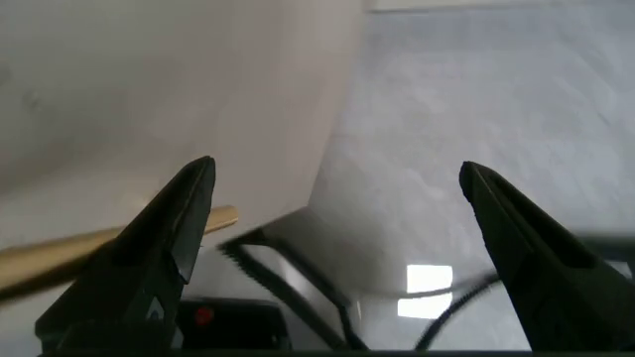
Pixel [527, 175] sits 67.2 cm from the camera.
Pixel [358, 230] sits 72.3 cm from the camera.
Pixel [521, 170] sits 67.4 cm from the camera.
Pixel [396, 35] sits 70.7 cm from the camera.
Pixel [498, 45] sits 68.3 cm from the camera.
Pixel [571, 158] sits 66.0 cm from the camera.
